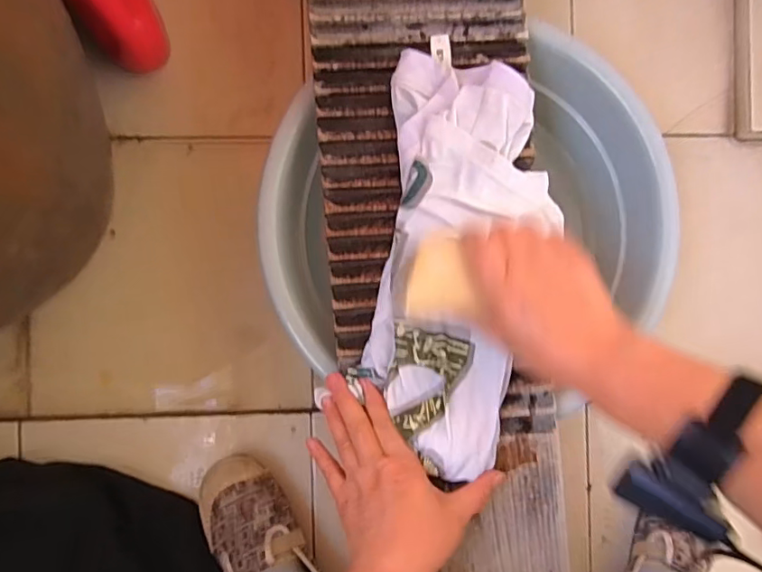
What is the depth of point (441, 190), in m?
0.428
